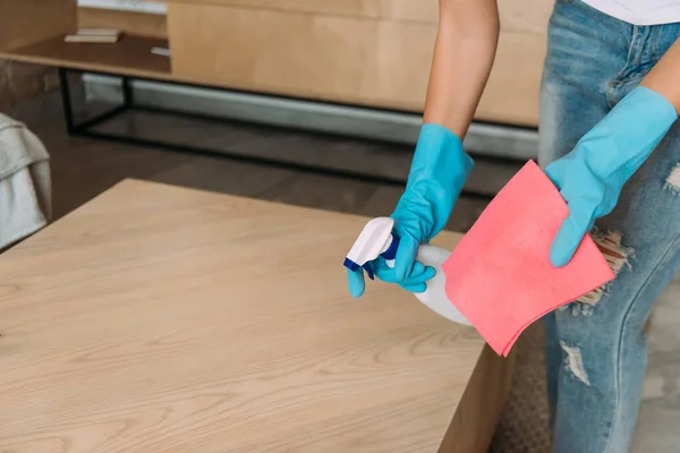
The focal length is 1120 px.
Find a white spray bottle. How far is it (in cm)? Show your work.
Pixel: (388, 250)
Edges: (360, 233), (470, 324)
Apparent span = √((470 − 360)² + (324 − 233)²) = 143 px
Real span ≈ 17.6 cm
Depth = focal length × real span / apparent span = 1120 × 17.6 / 143 = 137.8 cm
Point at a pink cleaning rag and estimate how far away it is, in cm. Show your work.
Pixel: (518, 261)
Edges: (484, 338), (554, 186)
Apparent span = √((554 − 484)² + (338 − 186)²) = 167 px
Real span ≈ 19.6 cm
Depth = focal length × real span / apparent span = 1120 × 19.6 / 167 = 131.4 cm
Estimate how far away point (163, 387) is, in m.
1.45
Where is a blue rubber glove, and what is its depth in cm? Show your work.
Pixel: (606, 163)
Edges: (550, 258), (656, 93)
Apparent span = √((656 − 550)² + (258 − 93)²) = 196 px
Real span ≈ 22.3 cm
Depth = focal length × real span / apparent span = 1120 × 22.3 / 196 = 127.4 cm
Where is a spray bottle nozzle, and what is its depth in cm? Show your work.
Pixel: (373, 245)
Edges: (351, 270), (393, 220)
Apparent span = √((393 − 351)² + (270 − 220)²) = 65 px
Real span ≈ 8.0 cm
Depth = focal length × real span / apparent span = 1120 × 8.0 / 65 = 137.8 cm
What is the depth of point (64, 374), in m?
1.48
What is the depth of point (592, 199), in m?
1.25
